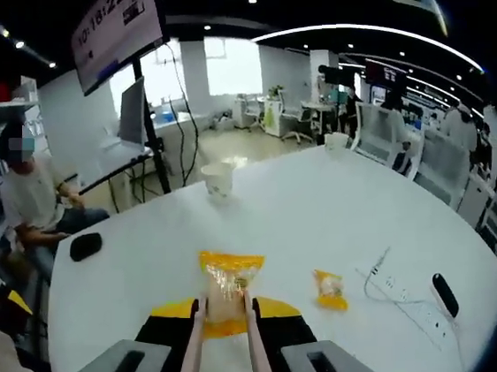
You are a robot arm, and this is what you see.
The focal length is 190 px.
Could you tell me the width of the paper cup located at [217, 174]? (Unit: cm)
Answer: 5.9 centimeters
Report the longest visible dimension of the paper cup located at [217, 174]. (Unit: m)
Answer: 0.086 meters
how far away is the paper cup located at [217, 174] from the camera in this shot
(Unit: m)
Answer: 0.412 meters
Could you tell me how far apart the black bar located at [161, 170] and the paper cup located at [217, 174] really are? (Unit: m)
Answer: 0.433 meters
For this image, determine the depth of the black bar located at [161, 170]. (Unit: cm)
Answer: 74.8 centimeters
